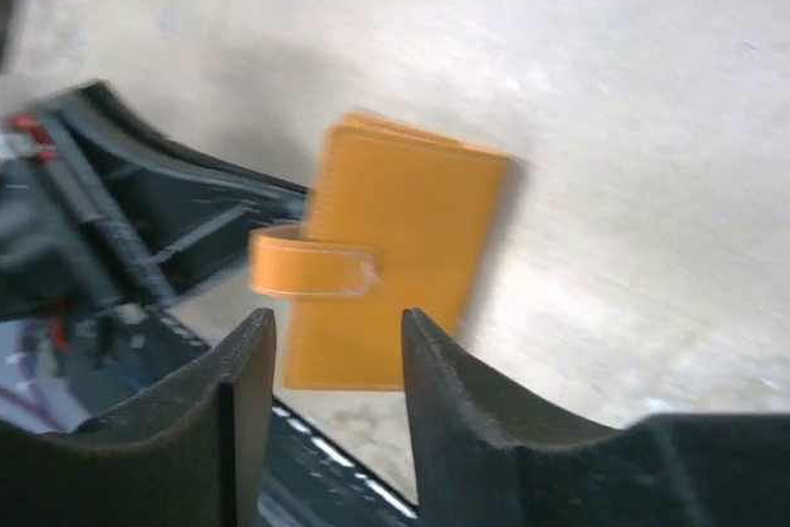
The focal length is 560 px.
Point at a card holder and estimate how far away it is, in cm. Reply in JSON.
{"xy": [379, 254], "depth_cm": 20.8}
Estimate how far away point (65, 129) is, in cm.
21.4
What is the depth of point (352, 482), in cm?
28.9
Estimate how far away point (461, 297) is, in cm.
23.0
